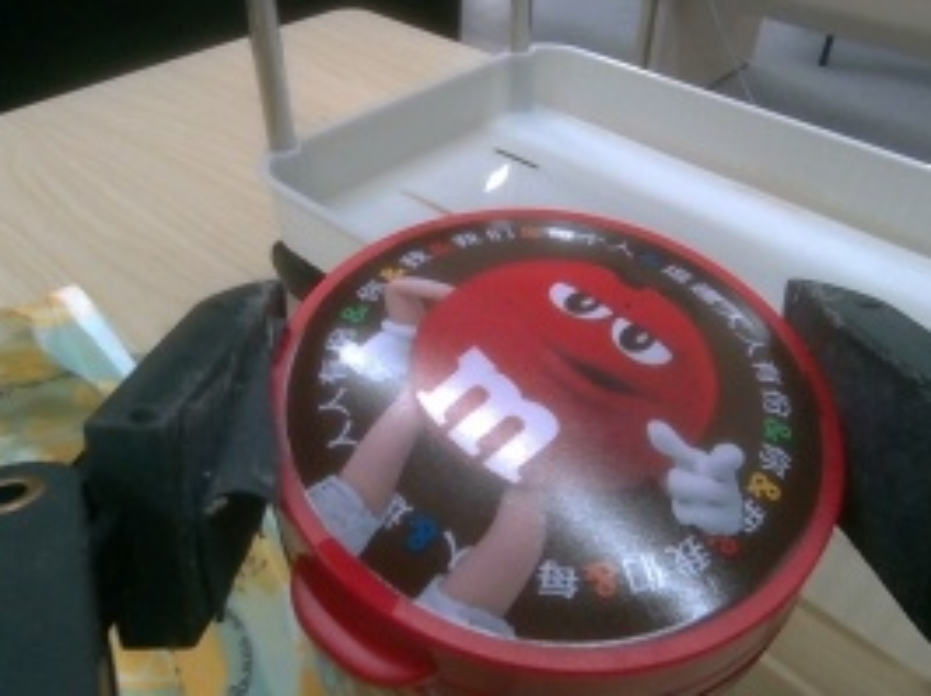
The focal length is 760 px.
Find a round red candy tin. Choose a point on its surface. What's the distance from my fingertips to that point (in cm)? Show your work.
Where the fingertips would meet: pixel (524, 320), depth ≈ 11.2 cm
Round red candy tin: pixel (561, 477), depth ≈ 7.8 cm
Forward = object depth - fingertip depth = 7.8 - 11.2 = -3.4 cm
Right of the fingertips ≈ 0.1 cm
Down from the fingertips ≈ 1.4 cm
Straight-line distance = √(forward² + right² + down²) = √((-3.4)² + 0.1² + 1.4²) = 3.7 cm
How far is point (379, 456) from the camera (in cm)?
7.9
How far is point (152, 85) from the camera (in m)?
0.563
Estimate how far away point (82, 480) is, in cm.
6.5
